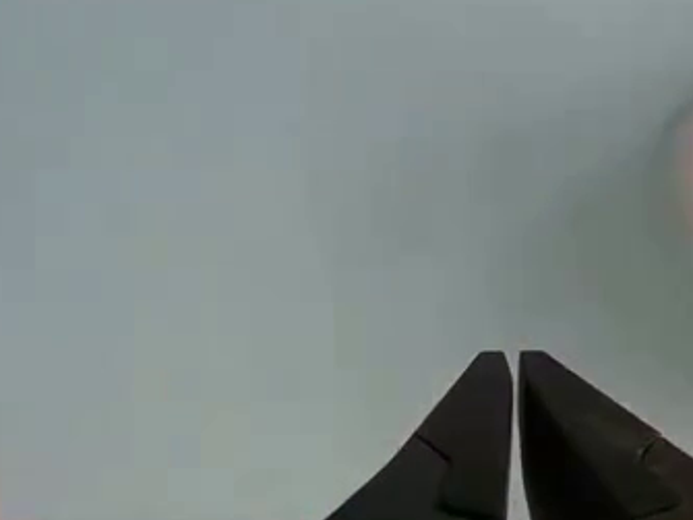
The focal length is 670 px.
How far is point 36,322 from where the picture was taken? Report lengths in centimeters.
24.3 cm

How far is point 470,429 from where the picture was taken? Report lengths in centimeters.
7.5 cm

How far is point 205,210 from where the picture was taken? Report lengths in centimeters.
22.8 cm

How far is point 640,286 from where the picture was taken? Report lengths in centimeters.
20.3 cm

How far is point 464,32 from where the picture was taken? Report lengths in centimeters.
20.3 cm

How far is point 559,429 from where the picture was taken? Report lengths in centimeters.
7.3 cm

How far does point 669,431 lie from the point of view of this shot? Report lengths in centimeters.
20.6 cm

